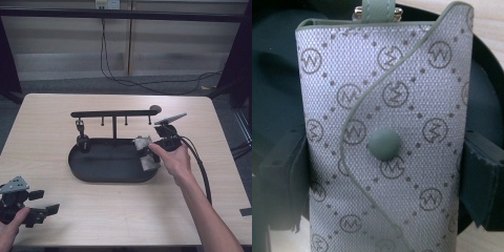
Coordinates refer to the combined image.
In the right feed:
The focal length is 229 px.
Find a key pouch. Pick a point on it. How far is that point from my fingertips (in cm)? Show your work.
Where the fingertips would meet: pixel (376, 139), depth ≈ 11.2 cm
Key pouch: pixel (387, 136), depth ≈ 7.2 cm
Ahead = object depth - fingertip depth = 7.2 - 11.2 = -4.0 cm
Right of the fingertips ≈ 0.0 cm
Down from the fingertips ≈ -0.3 cm
Total distance = sqrt(ahead^2 + right^2 + down^2) = sqrt((-4.0)^2 + 0.0^2 + (-0.3)^2) = 4.0 cm
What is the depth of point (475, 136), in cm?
8.5
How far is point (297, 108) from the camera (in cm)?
20.5
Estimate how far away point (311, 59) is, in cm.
7.1
